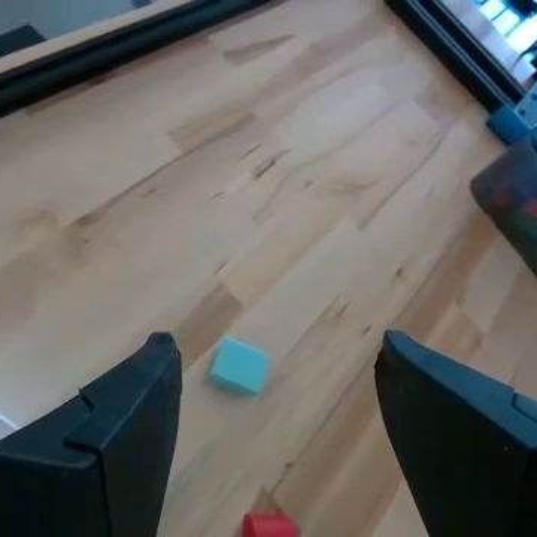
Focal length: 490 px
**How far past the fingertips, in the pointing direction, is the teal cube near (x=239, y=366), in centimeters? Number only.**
19.5

